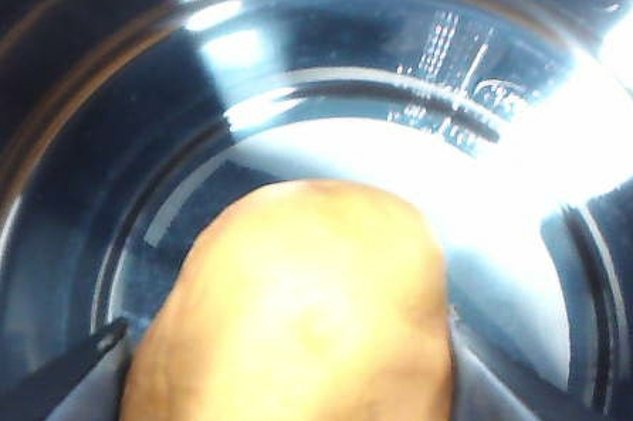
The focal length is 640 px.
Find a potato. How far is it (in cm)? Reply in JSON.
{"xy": [288, 355], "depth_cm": 10.3}
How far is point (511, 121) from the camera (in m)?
0.179
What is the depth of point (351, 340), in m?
0.105
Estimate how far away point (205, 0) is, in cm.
15.9
